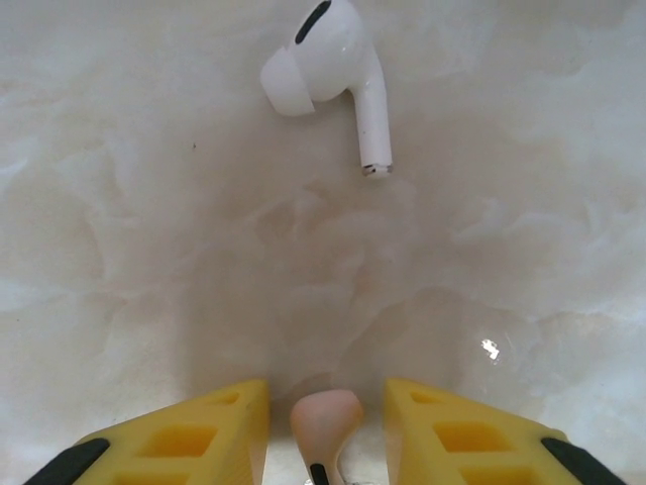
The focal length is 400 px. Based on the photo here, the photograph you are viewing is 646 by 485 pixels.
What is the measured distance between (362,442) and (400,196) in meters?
0.060

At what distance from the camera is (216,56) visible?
0.263ft

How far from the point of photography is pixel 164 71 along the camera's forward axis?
8.0 centimetres

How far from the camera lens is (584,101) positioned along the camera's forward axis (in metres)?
0.086

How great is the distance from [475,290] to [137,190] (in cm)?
7.8

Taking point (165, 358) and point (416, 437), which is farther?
point (165, 358)

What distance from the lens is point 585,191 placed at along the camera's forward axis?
0.089m

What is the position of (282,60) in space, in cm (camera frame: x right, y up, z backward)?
(-0.8, 3.4, -7.3)

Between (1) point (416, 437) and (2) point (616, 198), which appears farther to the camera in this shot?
(2) point (616, 198)

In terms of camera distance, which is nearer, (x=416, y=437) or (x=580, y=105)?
(x=416, y=437)

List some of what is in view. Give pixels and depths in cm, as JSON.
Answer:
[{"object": "pink earbud", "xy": [326, 423], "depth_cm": 8.5}]

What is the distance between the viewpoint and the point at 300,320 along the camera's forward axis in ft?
0.297

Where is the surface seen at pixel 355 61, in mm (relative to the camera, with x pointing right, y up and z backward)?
(6, 34, -72)

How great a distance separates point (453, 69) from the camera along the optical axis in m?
0.083

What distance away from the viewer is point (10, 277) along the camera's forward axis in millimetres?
85

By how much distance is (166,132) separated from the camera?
0.082 m
